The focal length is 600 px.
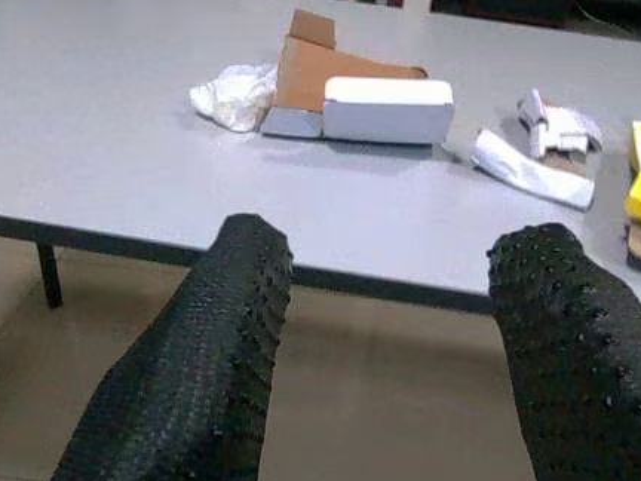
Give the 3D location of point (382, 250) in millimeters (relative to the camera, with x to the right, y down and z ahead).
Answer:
(38, 6, 364)

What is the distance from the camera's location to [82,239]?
357 millimetres

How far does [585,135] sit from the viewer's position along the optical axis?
1.640 feet

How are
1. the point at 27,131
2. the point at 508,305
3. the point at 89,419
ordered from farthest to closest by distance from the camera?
the point at 27,131 → the point at 508,305 → the point at 89,419

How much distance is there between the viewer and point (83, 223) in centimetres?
35.9

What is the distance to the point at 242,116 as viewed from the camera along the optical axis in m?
0.479

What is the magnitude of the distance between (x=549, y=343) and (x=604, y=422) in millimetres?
16

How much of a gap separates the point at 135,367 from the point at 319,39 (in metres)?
0.555

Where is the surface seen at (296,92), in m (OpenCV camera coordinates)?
(-0.022, -0.134, 0.539)

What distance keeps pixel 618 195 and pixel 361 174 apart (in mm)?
202

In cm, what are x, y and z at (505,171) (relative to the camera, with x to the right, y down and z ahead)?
(14.0, -5.2, 44.4)

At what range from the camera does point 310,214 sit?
391 mm

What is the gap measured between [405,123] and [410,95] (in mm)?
27

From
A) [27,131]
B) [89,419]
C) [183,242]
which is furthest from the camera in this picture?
[27,131]

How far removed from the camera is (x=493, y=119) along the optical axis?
0.552 meters

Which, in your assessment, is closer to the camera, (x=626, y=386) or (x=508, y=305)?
(x=626, y=386)

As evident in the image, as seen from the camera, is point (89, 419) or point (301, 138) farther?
point (301, 138)

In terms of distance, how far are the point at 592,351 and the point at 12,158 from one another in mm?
431

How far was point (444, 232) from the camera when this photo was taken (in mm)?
387

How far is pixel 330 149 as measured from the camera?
1.546ft

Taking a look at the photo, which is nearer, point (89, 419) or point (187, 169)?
point (89, 419)

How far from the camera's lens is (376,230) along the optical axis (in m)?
0.381
